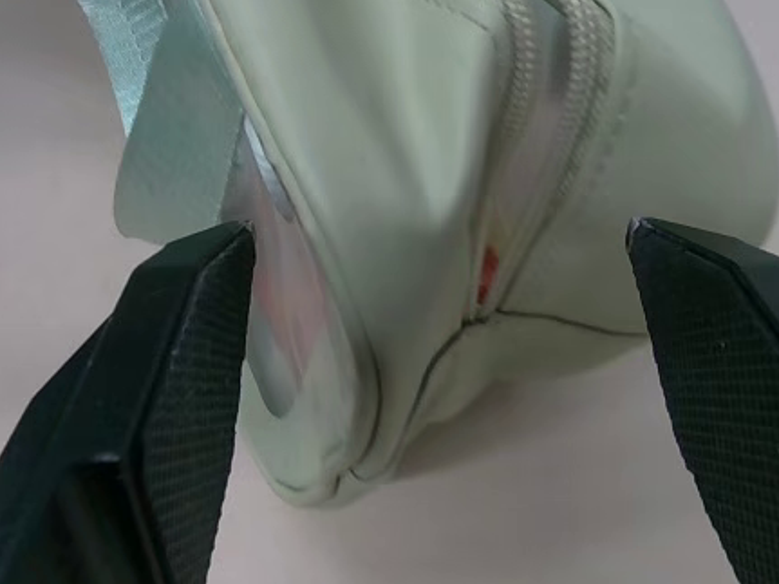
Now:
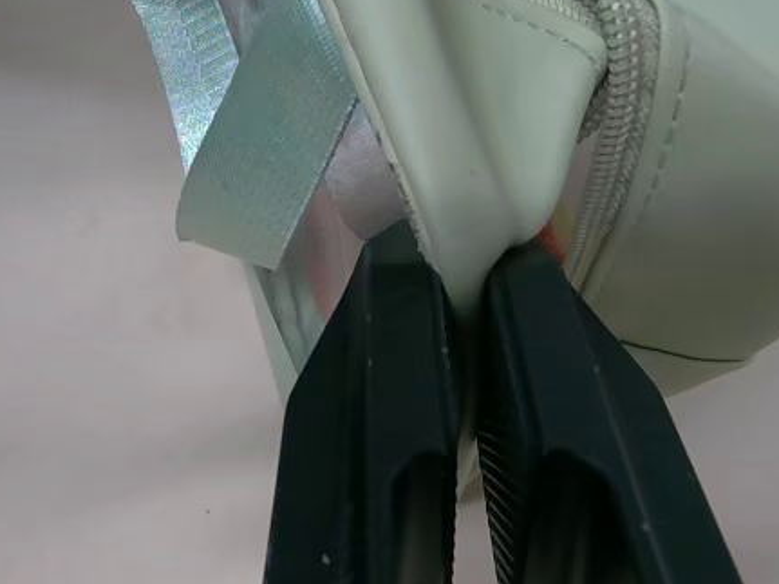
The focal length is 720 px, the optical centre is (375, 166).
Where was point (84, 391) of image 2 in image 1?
[28, 354]
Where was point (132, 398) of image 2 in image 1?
hidden
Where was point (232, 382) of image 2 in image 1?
hidden
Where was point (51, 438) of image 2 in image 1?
out of view
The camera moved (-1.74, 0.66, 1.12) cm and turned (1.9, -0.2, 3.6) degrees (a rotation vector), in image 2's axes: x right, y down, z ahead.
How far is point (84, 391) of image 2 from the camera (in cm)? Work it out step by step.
Same point in image 1: (28, 354)
Lens distortion: small
With the camera's turn undone = (28, 354) rotated by (-1.9, 0.2, -3.6) degrees = (41, 401)
Disparity in x = 41 - 84 = -43 px
Pixels from centre = 41 - 375 = -334 px
Depth = (focal length * move right - pixels from centre * move ahead) / disparity = (720 * (-1.74) - (-334) * 1.12) / (-43) = (-1252.8 - (-374.08)) / (-43) = -878.72 / (-43) = 20.4 cm
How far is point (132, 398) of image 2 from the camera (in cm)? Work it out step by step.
Same point in image 1: hidden, so can't triangulate
Depth by eye ≈ 20.1 cm
